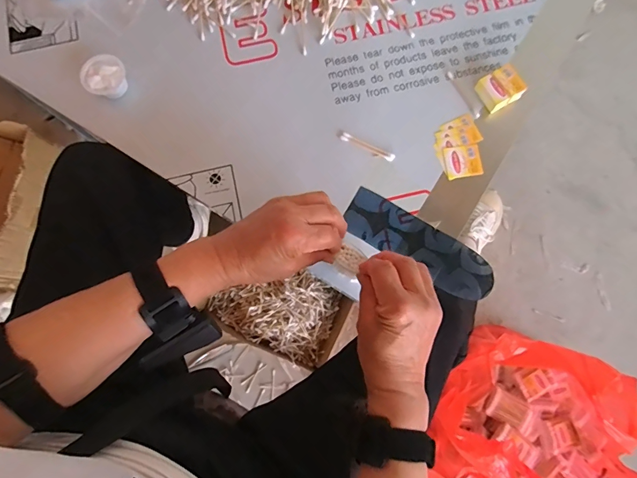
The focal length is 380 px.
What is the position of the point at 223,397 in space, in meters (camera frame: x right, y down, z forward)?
(-0.116, 0.195, 0.469)

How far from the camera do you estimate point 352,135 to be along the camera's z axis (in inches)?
19.23

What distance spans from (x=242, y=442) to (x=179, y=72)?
0.459 m

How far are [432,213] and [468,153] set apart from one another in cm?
9.1

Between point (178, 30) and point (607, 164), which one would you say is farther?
point (607, 164)

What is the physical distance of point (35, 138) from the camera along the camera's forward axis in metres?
0.795

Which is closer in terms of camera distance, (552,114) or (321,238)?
(321,238)

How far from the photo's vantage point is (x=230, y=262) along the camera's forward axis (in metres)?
0.334

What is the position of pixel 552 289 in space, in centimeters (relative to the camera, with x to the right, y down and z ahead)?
(54.3, 11.8, 89.1)

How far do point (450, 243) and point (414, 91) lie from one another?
0.203 m

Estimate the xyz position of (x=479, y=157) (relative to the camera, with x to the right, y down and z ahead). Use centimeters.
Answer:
(20.0, -10.1, 47.8)

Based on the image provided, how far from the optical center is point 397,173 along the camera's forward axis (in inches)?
18.83

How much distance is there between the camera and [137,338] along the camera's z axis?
31.3 cm

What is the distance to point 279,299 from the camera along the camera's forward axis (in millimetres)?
828

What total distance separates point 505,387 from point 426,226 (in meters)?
0.489

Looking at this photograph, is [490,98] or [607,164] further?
[607,164]

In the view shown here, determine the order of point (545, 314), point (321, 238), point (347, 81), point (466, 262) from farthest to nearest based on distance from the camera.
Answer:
point (545, 314) > point (347, 81) > point (466, 262) > point (321, 238)

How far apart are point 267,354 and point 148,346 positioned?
56.4 centimetres

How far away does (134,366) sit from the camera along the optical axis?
33.4 centimetres

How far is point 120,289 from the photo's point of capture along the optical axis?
31.4cm

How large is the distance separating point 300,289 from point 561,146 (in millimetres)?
732

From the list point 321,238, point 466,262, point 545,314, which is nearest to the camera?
point 321,238

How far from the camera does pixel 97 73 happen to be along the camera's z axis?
47.5 centimetres
